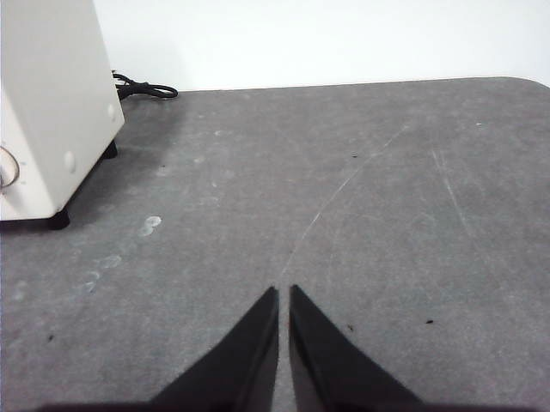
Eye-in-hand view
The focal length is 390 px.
The camera sees the spot at x=251, y=151 at a depth of 47.8 centimeters.
The camera sees the spot at x=41, y=258 at a depth of 31.9 centimeters.
The camera sees the spot at x=259, y=165 at a depth of 44.7 centimeters.
The camera sees the spot at x=378, y=339 at a depth of 24.5 centimeters.
The camera sees the spot at x=518, y=28 at a depth of 64.3 centimeters.
